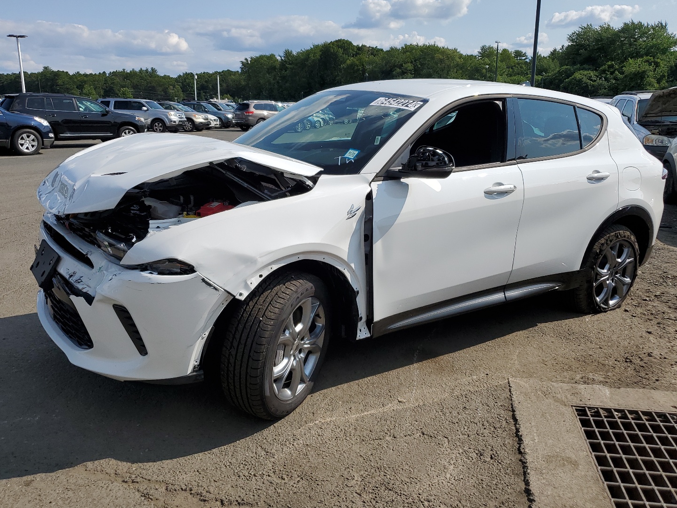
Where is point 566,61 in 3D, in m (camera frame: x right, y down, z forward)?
(23.59, -19.92, 58.14)

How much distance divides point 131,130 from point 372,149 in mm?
19468

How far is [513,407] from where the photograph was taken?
3242 millimetres

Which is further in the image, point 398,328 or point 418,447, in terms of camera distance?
point 398,328

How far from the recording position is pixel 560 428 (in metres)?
3.05

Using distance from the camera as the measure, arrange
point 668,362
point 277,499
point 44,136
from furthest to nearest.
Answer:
1. point 44,136
2. point 668,362
3. point 277,499

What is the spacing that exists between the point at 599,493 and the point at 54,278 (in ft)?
9.39

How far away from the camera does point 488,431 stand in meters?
3.01

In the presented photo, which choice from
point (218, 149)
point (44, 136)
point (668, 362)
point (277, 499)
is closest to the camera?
point (277, 499)

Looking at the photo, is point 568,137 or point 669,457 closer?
point 669,457

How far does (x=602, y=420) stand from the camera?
10.3 feet

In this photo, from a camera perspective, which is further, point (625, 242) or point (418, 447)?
point (625, 242)

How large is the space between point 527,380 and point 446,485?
124cm

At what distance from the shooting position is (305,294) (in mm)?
2937

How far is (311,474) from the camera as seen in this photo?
8.74 ft

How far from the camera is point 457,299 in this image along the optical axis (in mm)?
3694

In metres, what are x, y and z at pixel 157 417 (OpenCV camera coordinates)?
(-0.98, 0.89, 3.10)

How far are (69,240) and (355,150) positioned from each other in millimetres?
1658

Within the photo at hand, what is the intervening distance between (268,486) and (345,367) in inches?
47.9

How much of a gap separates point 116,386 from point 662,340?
383 centimetres

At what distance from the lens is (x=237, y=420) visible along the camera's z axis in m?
3.09

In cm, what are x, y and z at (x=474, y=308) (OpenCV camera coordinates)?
(90, 36, 377)

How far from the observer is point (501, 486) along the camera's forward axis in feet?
8.53
